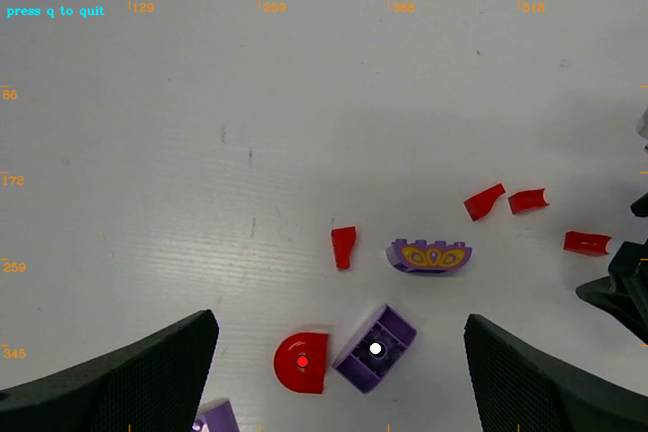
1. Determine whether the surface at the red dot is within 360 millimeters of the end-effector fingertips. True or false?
True.
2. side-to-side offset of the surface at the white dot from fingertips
From here, 20 millimeters right.
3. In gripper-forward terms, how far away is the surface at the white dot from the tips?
About 76 millimeters along the axis.
